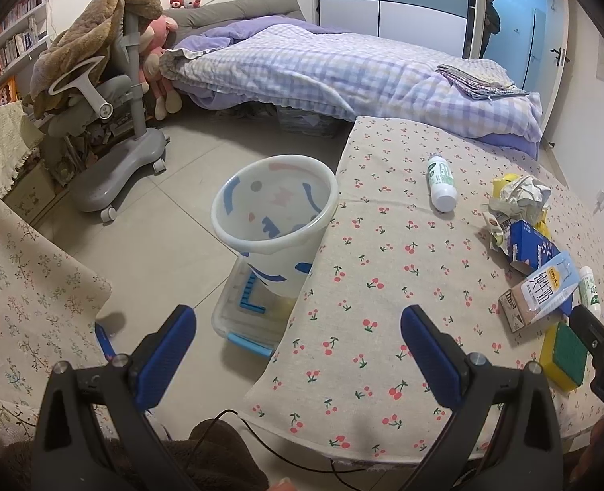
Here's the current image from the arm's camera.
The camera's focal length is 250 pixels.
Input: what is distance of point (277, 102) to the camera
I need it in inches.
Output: Roughly 30.6 inches.
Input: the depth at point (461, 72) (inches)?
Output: Roughly 16.5 inches.
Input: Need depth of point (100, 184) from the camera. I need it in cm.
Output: Roughly 74.9 centimeters.
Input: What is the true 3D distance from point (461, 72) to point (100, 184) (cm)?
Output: Roughly 133.2 centimeters.
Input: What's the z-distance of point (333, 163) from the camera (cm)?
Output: Roughly 90.9 centimeters.
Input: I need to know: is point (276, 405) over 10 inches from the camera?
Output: No.
